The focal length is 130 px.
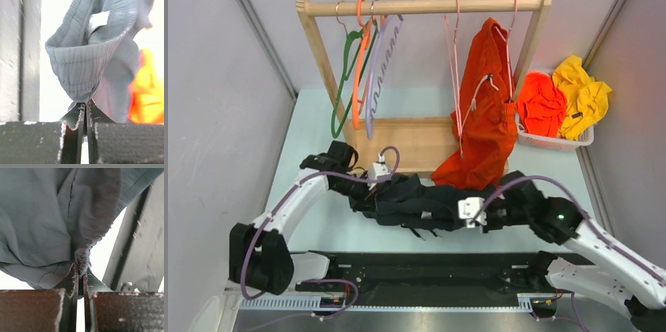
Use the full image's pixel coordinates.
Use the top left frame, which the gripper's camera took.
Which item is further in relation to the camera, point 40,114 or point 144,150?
point 40,114

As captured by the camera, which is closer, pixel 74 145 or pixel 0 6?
pixel 74 145

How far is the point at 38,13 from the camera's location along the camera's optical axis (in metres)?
0.290

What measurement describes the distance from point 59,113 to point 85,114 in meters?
0.225

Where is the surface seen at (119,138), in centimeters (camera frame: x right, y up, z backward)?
(0.9, -1.4, -3.2)

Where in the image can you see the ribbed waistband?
(79, 68)

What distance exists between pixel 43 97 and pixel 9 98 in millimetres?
67

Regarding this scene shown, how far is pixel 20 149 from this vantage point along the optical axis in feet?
0.102

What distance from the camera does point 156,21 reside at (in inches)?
12.49

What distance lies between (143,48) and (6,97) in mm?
337

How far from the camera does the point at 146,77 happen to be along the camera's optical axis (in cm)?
31.8

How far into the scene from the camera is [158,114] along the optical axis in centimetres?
22.1

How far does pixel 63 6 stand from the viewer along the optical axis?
0.291m

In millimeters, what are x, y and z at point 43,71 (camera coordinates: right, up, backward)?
(-83, 22, -291)

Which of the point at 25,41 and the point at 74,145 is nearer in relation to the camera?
the point at 74,145

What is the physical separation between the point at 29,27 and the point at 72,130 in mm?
300

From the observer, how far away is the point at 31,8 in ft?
0.944

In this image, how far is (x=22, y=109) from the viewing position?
28.6 centimetres
